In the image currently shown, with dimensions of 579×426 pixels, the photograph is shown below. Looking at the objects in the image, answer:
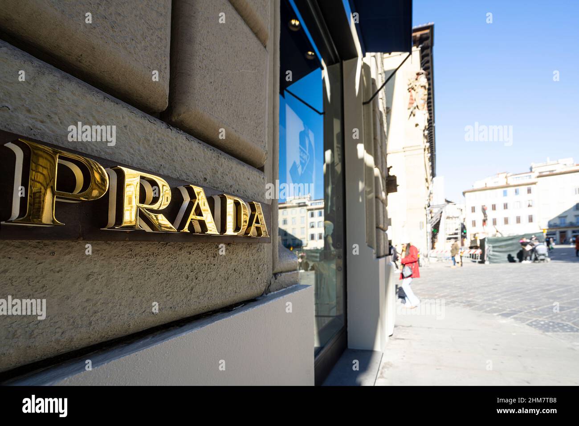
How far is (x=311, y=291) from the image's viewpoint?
2.16 meters

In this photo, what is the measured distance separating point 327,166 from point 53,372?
4.02 meters

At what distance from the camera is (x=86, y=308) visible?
772 millimetres

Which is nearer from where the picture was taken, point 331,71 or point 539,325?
point 331,71

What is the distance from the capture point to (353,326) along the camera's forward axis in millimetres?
4684

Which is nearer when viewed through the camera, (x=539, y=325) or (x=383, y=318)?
(x=383, y=318)

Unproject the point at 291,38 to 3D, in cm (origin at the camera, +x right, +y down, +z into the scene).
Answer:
(2, -175, 343)

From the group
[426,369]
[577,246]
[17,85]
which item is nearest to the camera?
[17,85]

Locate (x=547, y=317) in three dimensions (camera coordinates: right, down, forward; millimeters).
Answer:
(4877, 1969, 6445)

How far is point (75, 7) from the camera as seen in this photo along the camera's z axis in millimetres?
773

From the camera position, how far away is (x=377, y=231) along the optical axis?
5320 millimetres

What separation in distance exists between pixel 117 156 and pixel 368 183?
172 inches

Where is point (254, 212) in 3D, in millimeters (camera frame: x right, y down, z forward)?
(-144, -2, 1385)

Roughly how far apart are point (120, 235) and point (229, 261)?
616 millimetres

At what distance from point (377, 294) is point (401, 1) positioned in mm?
3622

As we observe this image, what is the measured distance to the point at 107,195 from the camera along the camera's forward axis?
738 mm

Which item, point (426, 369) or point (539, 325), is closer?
point (426, 369)

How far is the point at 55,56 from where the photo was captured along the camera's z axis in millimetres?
762

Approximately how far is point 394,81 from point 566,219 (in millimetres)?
61880

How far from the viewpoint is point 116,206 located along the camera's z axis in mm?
741

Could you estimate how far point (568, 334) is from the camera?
17.4 feet

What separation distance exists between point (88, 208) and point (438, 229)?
4230 cm

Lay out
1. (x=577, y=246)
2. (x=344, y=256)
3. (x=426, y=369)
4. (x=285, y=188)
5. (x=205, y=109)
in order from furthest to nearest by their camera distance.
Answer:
(x=577, y=246) > (x=344, y=256) > (x=426, y=369) > (x=285, y=188) > (x=205, y=109)
